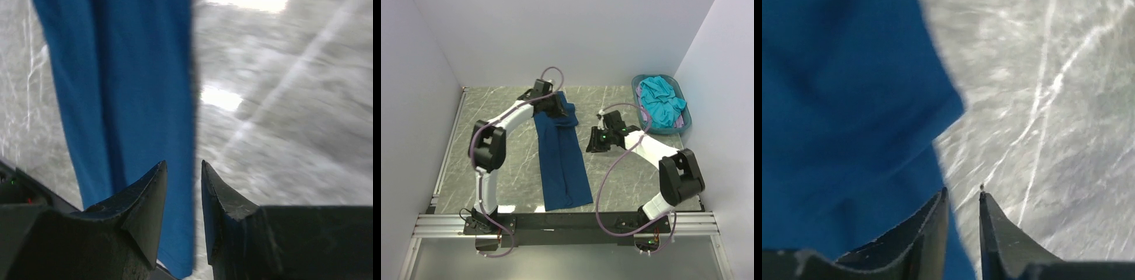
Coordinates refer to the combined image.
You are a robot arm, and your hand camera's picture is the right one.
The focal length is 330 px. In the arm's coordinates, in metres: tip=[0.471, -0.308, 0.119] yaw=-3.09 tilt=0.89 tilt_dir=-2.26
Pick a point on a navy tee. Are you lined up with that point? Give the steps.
Navy tee: at (820, 84)
Spot straight below the gripper: (880, 157)
Offset right in the image ≈ -0.033 m
Offset up in the image ≈ 0.050 m
Image right, in the arm's axes = (cos(yaw), sin(yaw)) = (cos(-3.09), sin(-3.09)) = (-0.999, -0.052)
Image up, in the arm's axes = (-sin(yaw), cos(yaw)) = (0.052, -0.999)
Move = offset right · image right + offset up · image up = -0.033 · (-0.999, -0.052) + 0.050 · (0.052, -0.999) = (0.036, -0.048) m
Target = tip + move = (0.471, -0.308) + (0.036, -0.048) = (0.507, -0.356) m
Length of the move = √(0.036² + (-0.048)²) = 0.060 m
Lined up (within 0.02 m)? 0.060 ≥ 0.02, so no
